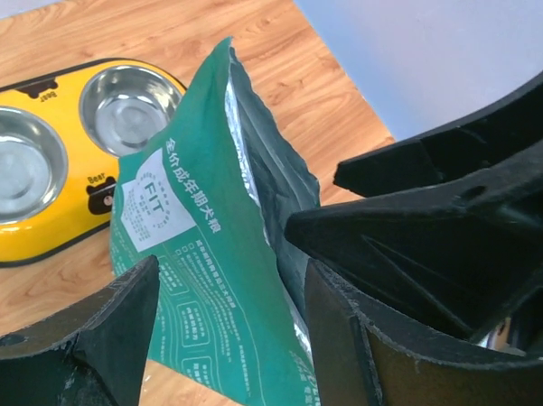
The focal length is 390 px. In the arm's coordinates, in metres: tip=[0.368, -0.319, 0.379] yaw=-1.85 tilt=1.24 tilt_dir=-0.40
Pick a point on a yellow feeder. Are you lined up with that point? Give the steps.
Yellow feeder: at (8, 166)
Where the gripper would land if lowered vertically: (132, 325)
Gap right in the picture ≈ -0.164 m
Gap up in the picture ≈ 0.176 m
Picture right, in the arm's axes = (cos(yaw), sin(yaw)) = (cos(-1.85), sin(-1.85)) = (-0.276, -0.961)
Picture up, in the arm's axes = (-sin(yaw), cos(yaw)) = (0.961, -0.276)
Move = gap right · picture right + gap up · picture up = -0.164 · (-0.276, -0.961) + 0.176 · (0.961, -0.276) = (0.214, 0.109) m
Goal = tip + move = (0.368, -0.319) + (0.214, 0.109) = (0.582, -0.210) m
Length of the move = √(0.214² + 0.109²) = 0.240 m
Lined up (within 0.02 m)? 0.240 ≥ 0.02, so no
